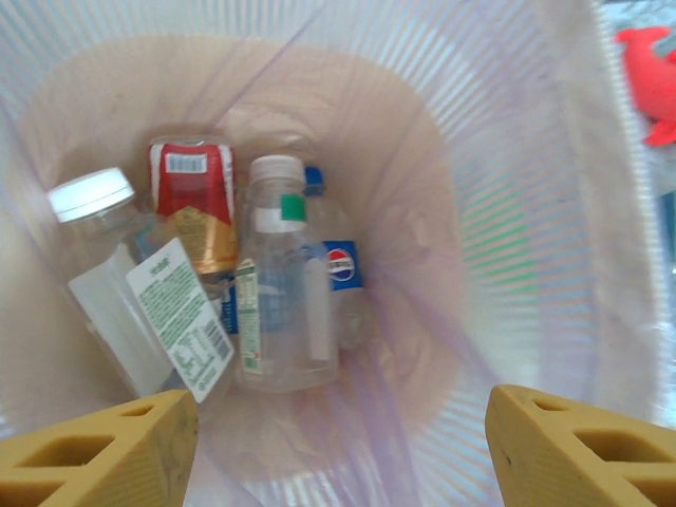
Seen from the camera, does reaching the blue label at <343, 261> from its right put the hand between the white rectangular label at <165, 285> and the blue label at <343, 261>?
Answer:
no
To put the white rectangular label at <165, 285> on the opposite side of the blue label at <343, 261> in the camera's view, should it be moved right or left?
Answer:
right
